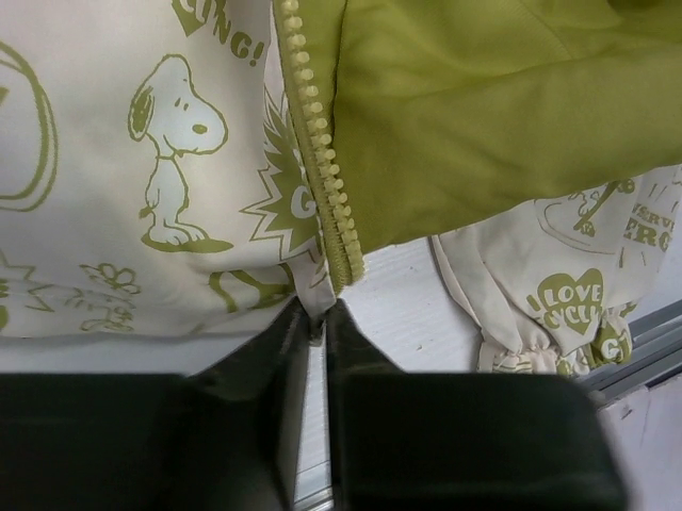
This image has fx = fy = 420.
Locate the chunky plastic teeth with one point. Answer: x=321, y=160
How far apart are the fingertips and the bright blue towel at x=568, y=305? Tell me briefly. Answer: I can't find the bright blue towel in this picture.
